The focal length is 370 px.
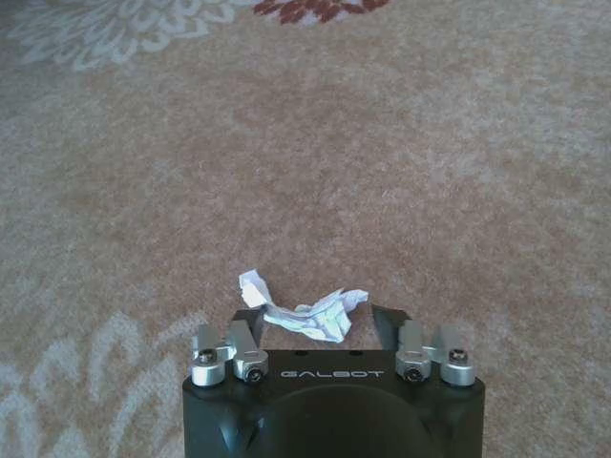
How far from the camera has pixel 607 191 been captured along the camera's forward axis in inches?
10.26

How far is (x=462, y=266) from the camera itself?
0.823 feet

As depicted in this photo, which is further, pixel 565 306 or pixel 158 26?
pixel 158 26

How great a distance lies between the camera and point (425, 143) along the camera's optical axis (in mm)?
314

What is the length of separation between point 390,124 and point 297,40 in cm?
18.0

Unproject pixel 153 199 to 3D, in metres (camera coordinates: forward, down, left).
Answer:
(0.336, -0.029, 0.133)

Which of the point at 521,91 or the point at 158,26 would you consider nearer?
the point at 521,91

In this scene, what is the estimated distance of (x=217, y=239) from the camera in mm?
299

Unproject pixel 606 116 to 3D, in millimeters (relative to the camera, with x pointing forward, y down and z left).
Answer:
(294, -91, -243)

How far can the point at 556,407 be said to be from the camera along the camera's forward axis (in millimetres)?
199

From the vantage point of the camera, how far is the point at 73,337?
275 mm

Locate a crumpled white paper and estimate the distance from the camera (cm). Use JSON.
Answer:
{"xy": [304, 313], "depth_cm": 24.3}

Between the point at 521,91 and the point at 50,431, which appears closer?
the point at 50,431

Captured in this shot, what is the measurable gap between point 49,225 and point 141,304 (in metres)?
0.143

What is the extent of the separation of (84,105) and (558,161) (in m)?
0.488

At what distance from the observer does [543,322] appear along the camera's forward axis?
223 mm

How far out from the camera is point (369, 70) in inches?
14.87

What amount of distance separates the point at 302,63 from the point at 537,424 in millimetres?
375
